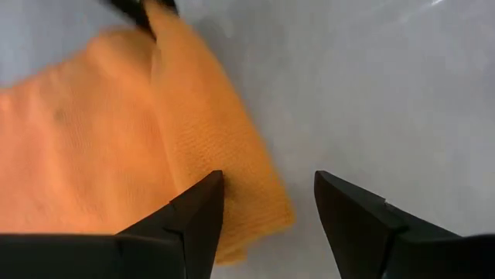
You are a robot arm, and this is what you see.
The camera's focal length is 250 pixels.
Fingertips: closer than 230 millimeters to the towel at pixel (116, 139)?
Yes

